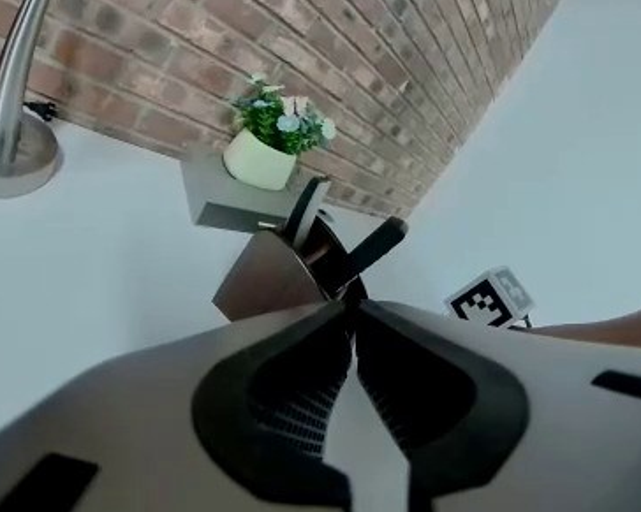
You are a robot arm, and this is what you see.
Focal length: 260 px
What is the depth separation between the spot at pixel [155, 162] and the spot at pixel [393, 285], the farther of the two? -> 8.7 in
What is the depth separation between the spot at pixel [162, 299] and the spot at pixel [543, 194], the farther of the two? -> 19.1 in
Could you estimate how far the spot at pixel [495, 90] is from the camera? -> 30.6 in
At what distance from the camera does the spot at pixel [414, 194] appear? -> 40.1 in
Guess how far the spot at pixel [499, 108] is from the lens. -> 32.2 in
